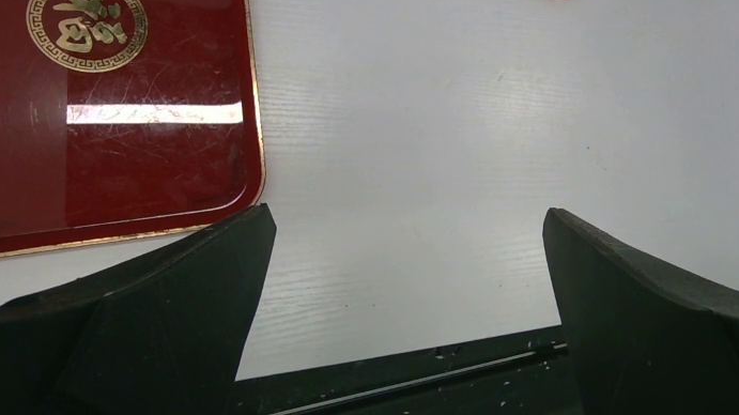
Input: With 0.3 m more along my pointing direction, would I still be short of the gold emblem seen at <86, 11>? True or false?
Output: False
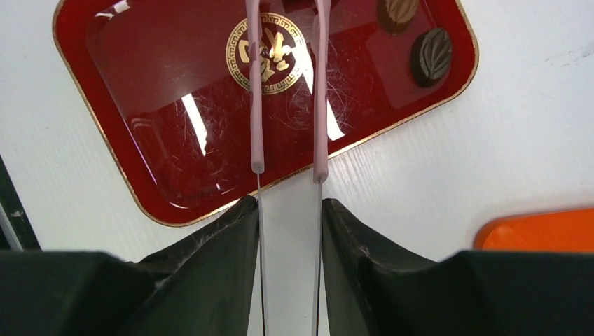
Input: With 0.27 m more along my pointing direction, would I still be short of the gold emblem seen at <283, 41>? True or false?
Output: False
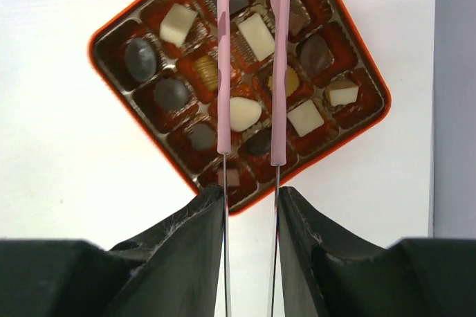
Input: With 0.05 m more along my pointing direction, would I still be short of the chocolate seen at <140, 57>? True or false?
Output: True
